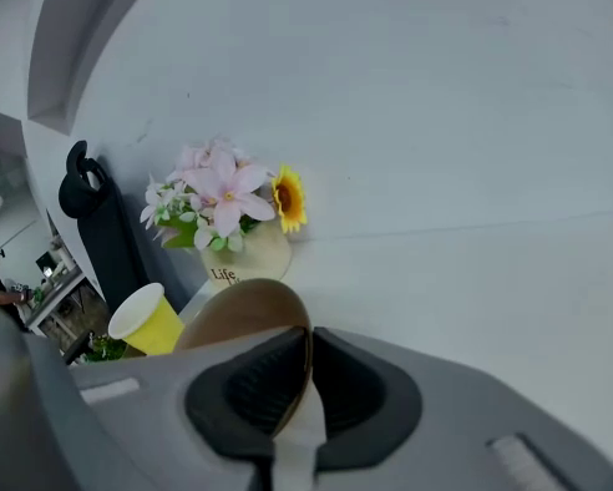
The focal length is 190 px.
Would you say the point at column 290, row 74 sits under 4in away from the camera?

No

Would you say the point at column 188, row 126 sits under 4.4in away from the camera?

No

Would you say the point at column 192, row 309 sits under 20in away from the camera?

Yes

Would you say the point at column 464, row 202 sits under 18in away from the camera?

Yes

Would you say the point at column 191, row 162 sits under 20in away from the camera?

Yes

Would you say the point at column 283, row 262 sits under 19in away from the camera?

Yes

